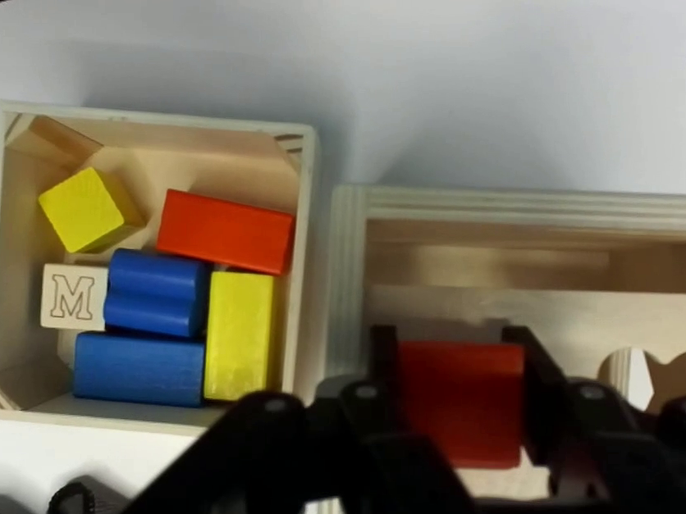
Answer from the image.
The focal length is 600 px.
Question: What's the straight distance from the red block located at (226, 231) over to the brown box located at (149, 120)?
a: 3 cm
b: 6 cm
Answer: b

Question: Give me the width of the letter block located at (74, 297), please.
a: 1 cm
b: 2 cm
c: 3 cm
d: 6 cm
Answer: c

Question: The orange cube or the brown box, farther from camera?
a: the orange cube
b: the brown box
Answer: b

